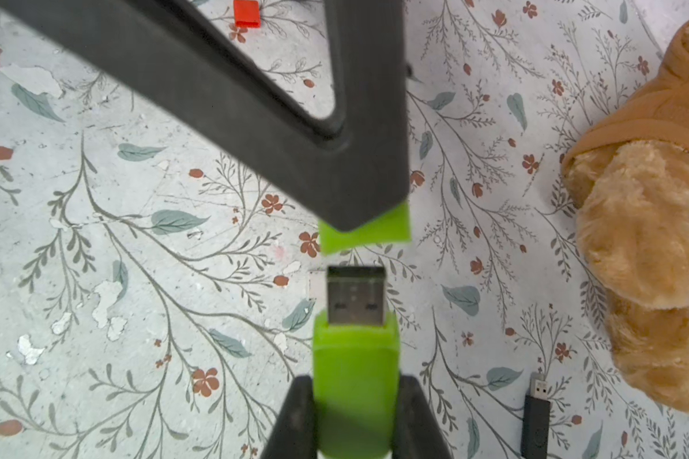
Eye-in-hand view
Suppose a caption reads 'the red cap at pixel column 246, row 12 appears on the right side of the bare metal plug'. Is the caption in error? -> yes
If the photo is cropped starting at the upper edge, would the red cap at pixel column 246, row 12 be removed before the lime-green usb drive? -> yes
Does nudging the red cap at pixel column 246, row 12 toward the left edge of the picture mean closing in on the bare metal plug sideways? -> no
